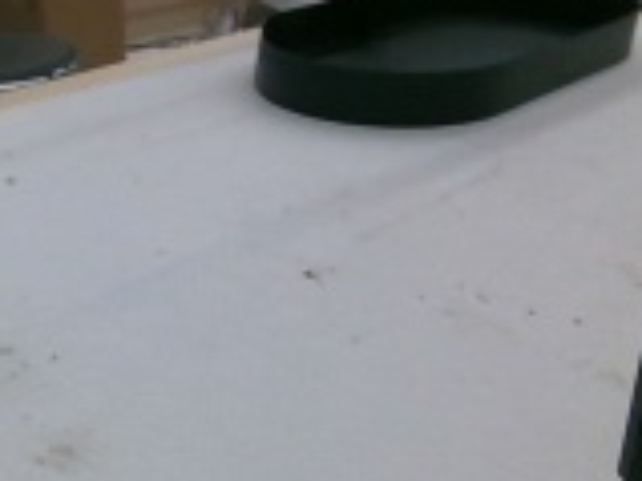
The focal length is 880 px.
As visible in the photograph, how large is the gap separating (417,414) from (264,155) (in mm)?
203

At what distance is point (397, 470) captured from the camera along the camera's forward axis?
235mm

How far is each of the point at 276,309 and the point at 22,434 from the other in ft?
0.333

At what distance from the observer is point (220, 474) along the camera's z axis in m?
0.226

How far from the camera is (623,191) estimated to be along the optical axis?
0.416m

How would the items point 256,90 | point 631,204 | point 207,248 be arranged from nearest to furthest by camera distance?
point 207,248 → point 631,204 → point 256,90

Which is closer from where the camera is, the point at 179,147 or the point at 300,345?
the point at 300,345

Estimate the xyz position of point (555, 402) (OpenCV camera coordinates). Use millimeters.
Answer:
(64, 46, 269)

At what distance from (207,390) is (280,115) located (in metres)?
0.258

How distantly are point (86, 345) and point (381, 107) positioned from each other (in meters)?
0.246

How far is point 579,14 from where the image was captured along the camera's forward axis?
666mm

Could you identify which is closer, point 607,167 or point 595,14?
point 607,167

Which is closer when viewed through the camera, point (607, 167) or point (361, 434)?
point (361, 434)

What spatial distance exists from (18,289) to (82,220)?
0.197 ft

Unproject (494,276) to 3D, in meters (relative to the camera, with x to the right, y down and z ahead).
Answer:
(0.060, 0.013, 0.335)

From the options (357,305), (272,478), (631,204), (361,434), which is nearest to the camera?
(272,478)

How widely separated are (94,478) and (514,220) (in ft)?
0.724

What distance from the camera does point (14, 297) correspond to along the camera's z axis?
0.294m

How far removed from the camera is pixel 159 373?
263 mm

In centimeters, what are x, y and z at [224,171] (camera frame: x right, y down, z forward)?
(-4.6, -3.2, 41.0)

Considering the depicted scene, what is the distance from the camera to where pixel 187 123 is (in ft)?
1.538

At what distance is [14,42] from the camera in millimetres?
1336

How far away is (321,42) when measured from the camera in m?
0.593
